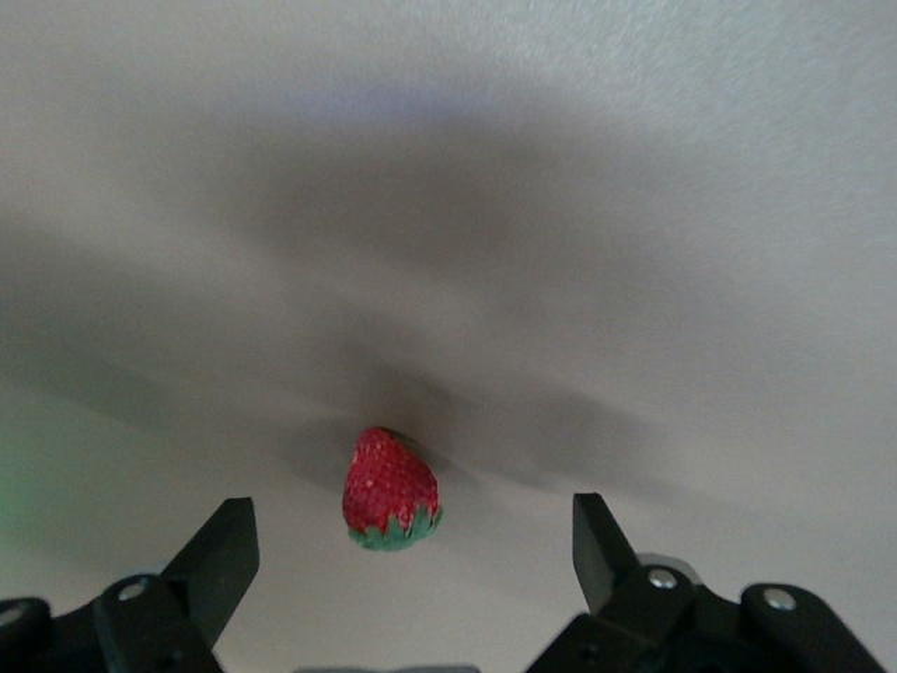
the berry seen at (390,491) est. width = 0.029m
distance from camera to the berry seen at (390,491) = 0.161m
